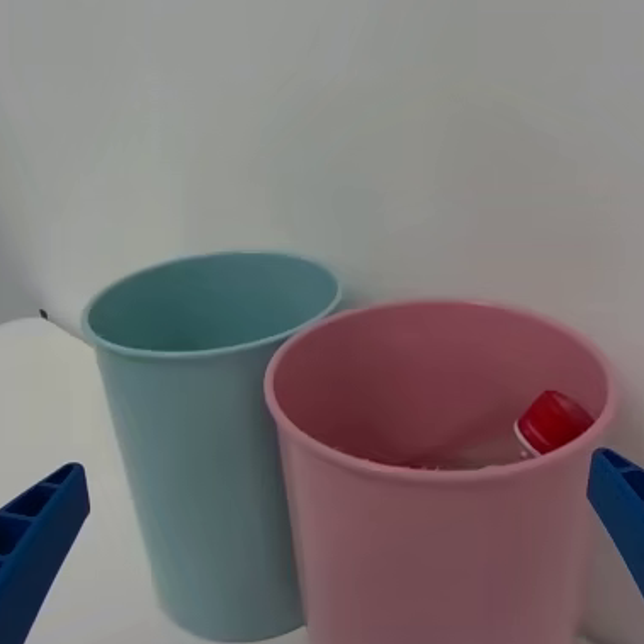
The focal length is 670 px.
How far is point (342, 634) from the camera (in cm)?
31.4
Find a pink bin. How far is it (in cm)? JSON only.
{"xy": [444, 556], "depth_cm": 26.5}
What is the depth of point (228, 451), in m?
0.38
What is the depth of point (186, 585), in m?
0.43
